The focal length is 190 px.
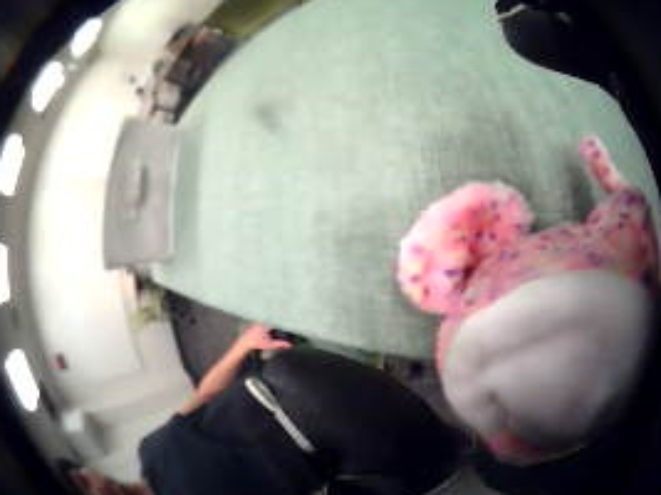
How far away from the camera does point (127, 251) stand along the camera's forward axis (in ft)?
0.777

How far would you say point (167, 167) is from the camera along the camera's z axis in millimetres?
292

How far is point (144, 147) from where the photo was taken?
0.243m

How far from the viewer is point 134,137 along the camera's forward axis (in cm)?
21.8

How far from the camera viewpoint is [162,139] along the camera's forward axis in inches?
10.72

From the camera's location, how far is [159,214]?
0.949ft

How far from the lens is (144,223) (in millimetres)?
265
